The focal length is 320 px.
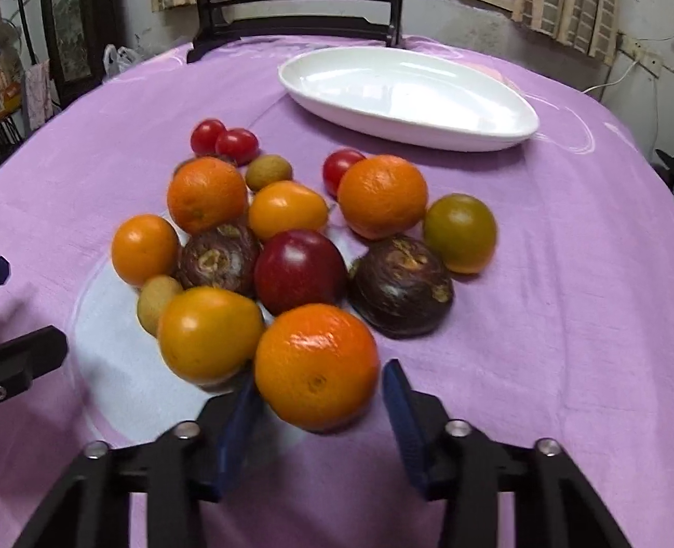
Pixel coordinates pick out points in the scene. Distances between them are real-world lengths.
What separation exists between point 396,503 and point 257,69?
434 millimetres

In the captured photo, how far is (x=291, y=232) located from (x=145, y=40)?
168.3 centimetres

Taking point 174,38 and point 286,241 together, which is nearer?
point 286,241

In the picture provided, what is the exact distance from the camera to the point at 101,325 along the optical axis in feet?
0.423

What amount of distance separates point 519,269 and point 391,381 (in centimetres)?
10.7

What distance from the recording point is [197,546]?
39 millimetres

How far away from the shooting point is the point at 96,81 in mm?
970

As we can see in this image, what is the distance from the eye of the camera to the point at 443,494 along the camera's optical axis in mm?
63

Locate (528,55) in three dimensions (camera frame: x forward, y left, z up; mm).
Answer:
(720, -631, 718)

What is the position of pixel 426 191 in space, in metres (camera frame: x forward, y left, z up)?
(0.148, -0.043, 0.040)

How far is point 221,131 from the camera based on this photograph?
0.207 meters

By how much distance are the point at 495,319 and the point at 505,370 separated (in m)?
0.026

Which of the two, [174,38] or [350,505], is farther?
[174,38]

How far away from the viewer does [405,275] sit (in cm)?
12.6

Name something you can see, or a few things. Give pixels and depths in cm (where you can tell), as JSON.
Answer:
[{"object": "orange tomato", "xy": [209, 333], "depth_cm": 9.9}, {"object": "mandarin", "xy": [317, 365], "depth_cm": 9.4}, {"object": "brown water chestnut", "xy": [400, 286]}, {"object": "dark chair", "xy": [296, 21], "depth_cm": 40.8}, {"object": "dark red plum", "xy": [298, 271], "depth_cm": 11.8}]

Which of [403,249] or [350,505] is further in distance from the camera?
[403,249]

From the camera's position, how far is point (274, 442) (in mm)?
105

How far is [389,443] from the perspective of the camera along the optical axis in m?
0.106
